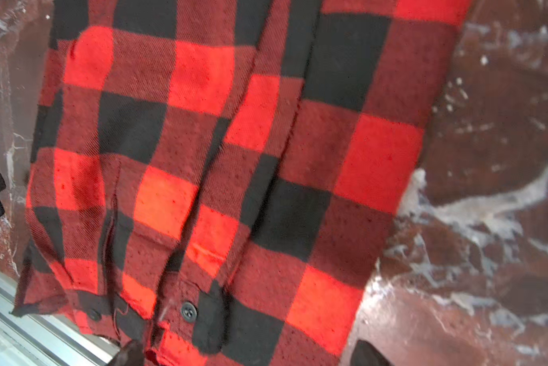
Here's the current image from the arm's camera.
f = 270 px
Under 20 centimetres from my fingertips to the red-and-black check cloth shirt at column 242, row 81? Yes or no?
yes
